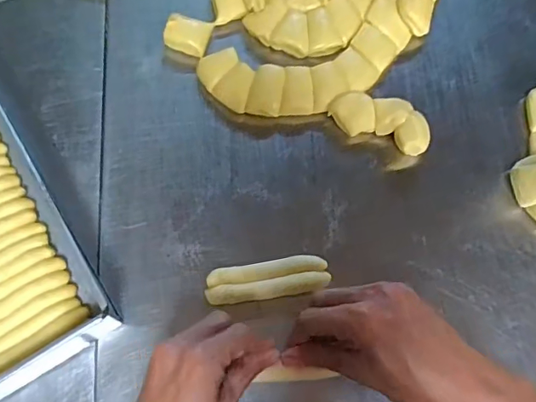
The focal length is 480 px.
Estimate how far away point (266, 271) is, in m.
0.40
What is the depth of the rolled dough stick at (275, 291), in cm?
41.0
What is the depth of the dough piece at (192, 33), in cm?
47.6
